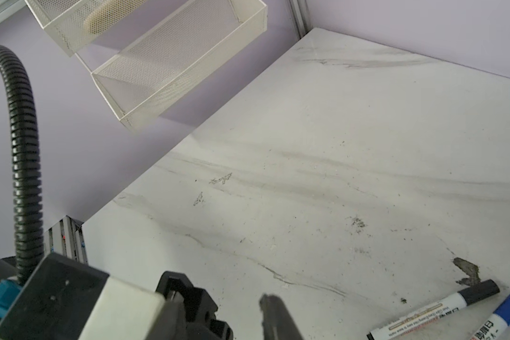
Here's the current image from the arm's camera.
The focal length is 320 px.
Hit the black cap seen at column 483, row 289 from its left side, as seen in the image: would it move toward the picture's middle?
=> No
Suppose the image is cut in two down the middle and only the left piece is saved. Is the black cap seen at column 483, row 289 in the saved piece?
=> No
